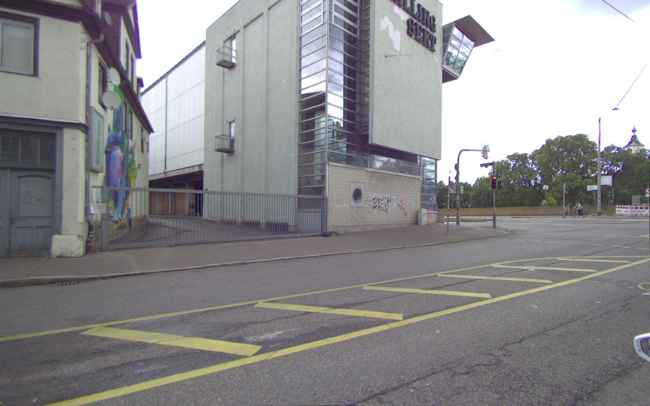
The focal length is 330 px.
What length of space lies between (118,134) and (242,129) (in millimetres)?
9381

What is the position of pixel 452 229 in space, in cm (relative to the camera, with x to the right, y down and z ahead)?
(696, 127, 1863)

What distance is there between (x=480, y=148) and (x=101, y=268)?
30.0 meters

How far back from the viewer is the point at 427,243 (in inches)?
532

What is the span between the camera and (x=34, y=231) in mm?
9290

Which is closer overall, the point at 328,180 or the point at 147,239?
the point at 147,239

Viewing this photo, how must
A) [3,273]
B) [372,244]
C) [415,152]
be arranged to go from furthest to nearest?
[415,152]
[372,244]
[3,273]

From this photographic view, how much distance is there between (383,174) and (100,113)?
49.3 ft

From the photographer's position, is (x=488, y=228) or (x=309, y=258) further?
(x=488, y=228)

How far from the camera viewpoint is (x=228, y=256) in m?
9.87

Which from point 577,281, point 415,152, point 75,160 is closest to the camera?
point 577,281

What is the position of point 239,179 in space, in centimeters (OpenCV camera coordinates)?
(-620, -177, 2339)

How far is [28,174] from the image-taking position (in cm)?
924

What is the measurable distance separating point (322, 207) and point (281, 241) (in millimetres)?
4353

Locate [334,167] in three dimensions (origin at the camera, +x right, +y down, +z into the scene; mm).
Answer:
(409, -1987, 18135)

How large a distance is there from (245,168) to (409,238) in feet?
42.2

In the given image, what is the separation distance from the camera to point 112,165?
13774 millimetres

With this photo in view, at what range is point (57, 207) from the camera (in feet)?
30.6

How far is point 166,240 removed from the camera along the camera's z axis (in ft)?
38.8

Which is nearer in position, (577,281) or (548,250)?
(577,281)

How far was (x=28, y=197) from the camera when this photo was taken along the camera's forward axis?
9252mm

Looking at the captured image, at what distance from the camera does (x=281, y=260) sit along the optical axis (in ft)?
30.7

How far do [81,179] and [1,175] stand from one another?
1726mm
